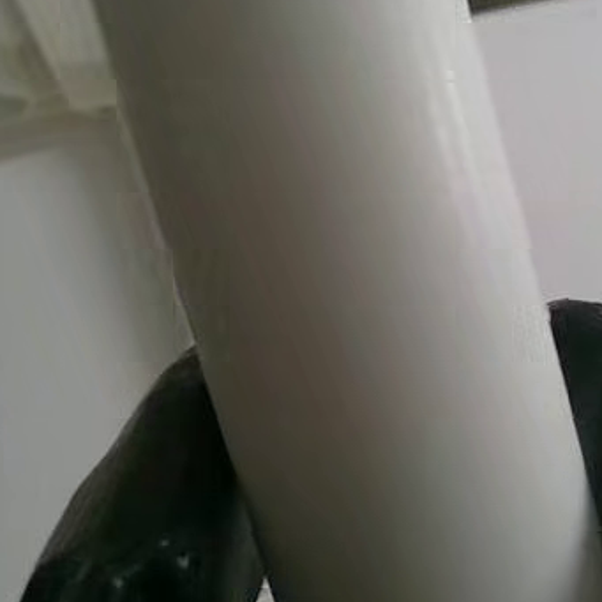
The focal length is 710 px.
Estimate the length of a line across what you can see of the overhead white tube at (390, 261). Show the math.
Physical size ≈ 3.3 cm
Endpoints: (190, 314), (523, 227)
Apparent size = √((523 − 190)² + (314 − 227)²) = 344 px
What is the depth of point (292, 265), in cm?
6.0
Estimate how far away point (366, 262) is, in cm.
5.9
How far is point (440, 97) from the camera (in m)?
0.06
